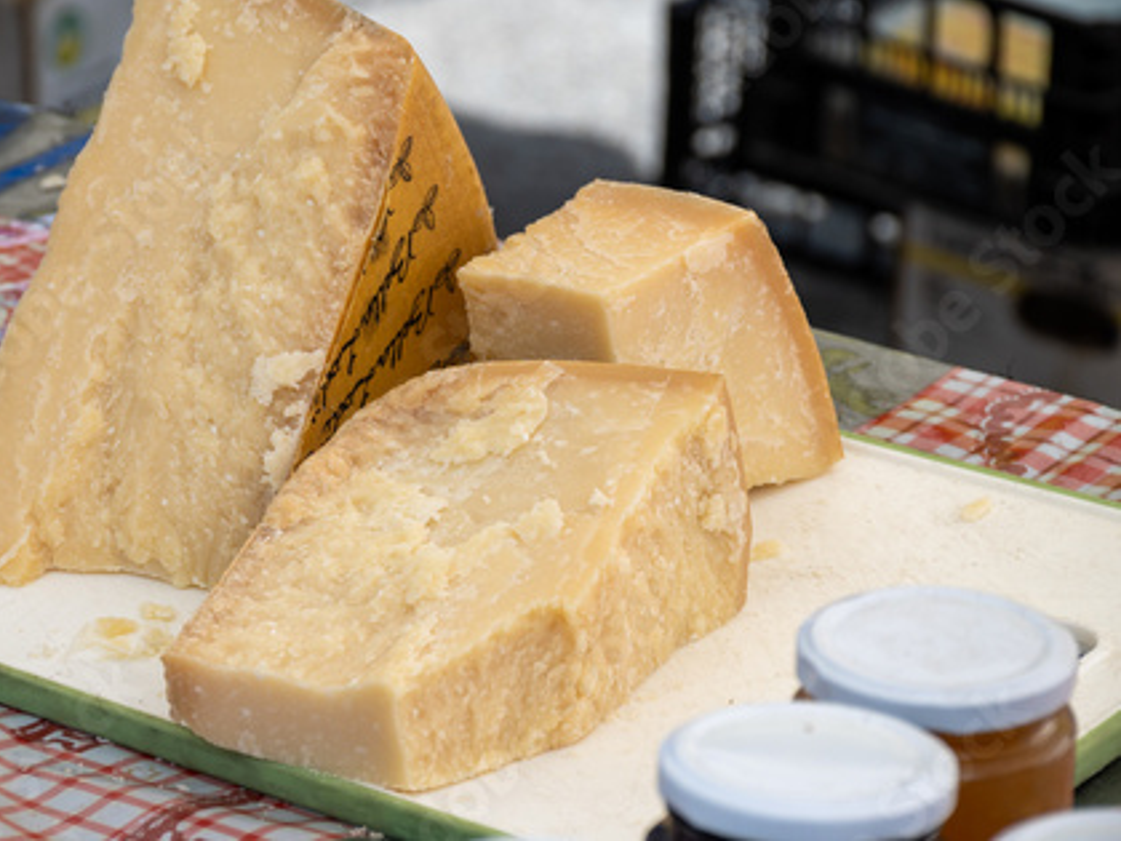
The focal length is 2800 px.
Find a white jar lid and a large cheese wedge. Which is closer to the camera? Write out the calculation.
White jar lid: at (938, 658), depth ~ 65.5 cm
Large cheese wedge: at (473, 572), depth ~ 81.7 cm
Depths: 65.5 < 81.7
Closer to the camera: white jar lid
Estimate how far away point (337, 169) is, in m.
0.89
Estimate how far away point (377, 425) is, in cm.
88.3
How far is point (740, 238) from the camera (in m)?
0.92
